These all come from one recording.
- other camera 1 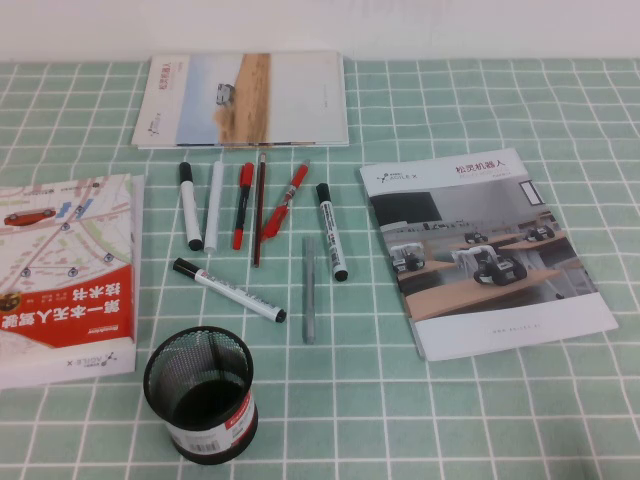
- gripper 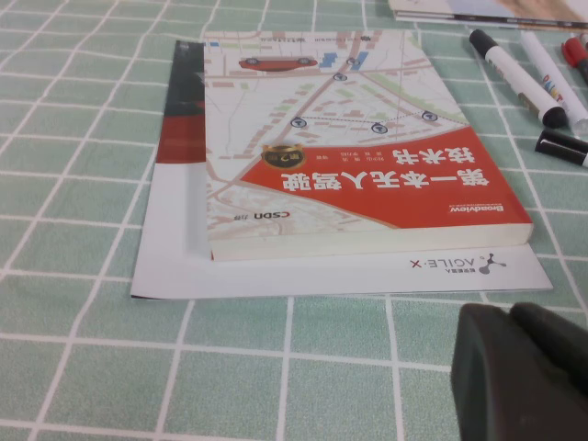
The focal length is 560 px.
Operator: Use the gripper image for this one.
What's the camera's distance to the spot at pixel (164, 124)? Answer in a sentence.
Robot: The depth is 416 mm.
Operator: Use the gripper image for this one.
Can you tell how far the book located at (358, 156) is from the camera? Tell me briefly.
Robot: Around 363 mm.
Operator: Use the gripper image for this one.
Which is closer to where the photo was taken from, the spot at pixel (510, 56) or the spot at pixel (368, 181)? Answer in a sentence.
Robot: That would be the spot at pixel (368, 181).
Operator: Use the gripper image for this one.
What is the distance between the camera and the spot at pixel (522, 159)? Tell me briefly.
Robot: About 382 mm.
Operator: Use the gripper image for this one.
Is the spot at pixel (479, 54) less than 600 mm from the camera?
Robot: Yes
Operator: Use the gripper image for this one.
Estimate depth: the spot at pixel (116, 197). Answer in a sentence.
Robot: Its depth is about 358 mm.
